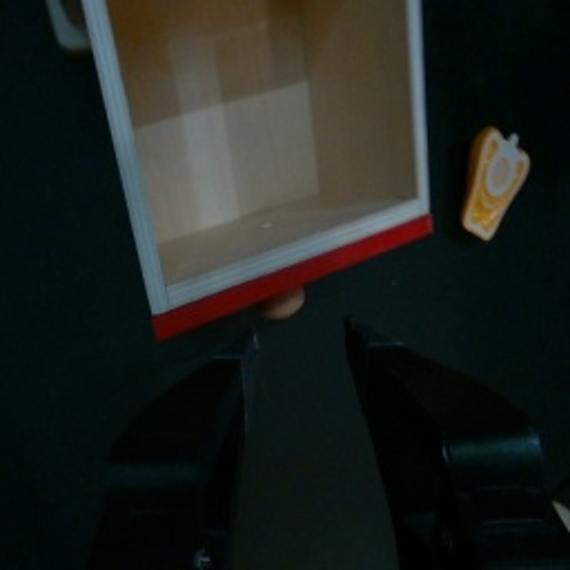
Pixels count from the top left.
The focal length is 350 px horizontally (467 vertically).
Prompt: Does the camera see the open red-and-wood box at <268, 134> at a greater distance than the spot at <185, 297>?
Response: yes

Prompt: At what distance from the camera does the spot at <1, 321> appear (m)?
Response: 0.185 meters

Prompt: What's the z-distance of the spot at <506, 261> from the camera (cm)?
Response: 32.6 centimeters

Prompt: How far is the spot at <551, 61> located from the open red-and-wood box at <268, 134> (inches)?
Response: 11.6 inches

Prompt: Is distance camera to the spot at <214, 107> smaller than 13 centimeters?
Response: no

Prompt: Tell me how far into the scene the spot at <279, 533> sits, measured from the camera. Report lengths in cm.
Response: 25.8 centimeters

